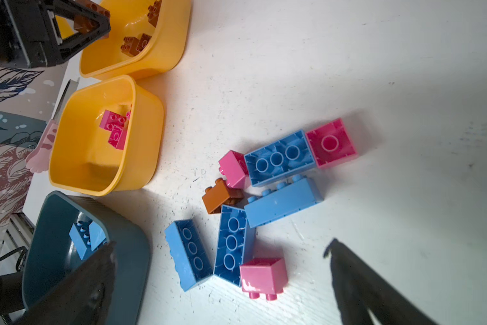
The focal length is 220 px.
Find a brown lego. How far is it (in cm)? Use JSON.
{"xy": [219, 195], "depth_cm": 22.4}
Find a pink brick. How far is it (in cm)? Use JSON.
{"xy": [333, 149], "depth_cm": 17.9}
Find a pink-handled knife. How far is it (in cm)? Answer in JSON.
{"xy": [37, 160], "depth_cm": 54.3}
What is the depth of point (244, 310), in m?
0.215
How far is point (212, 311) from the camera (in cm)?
23.4
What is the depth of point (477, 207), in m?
0.145
